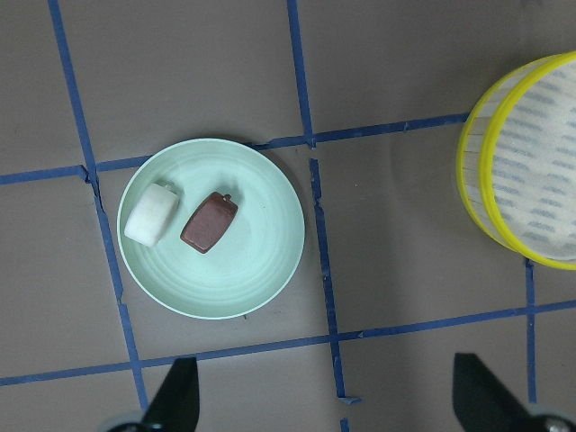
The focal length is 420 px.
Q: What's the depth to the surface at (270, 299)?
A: roughly 0.468 m
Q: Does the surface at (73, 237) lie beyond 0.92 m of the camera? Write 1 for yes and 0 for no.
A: 0
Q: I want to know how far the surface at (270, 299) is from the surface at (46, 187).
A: roughly 0.277 m
